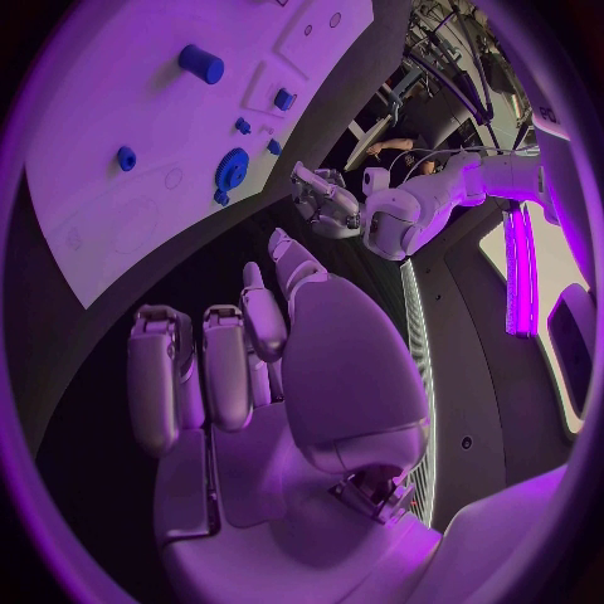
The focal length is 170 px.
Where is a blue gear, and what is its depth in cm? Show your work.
Location: (232, 170)
Edge pixels: (222, 190), (242, 150)
Size in the image = √((242 − 222)² + (190 − 150)²) = 45 px
Physical size ≈ 5.6 cm
Depth = focal length × physical size ÷ size in the image = 170 × 5.6 ÷ 45 = 21.2 cm
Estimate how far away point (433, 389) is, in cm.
116.1
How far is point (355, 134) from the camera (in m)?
1.24
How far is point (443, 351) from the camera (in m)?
1.28
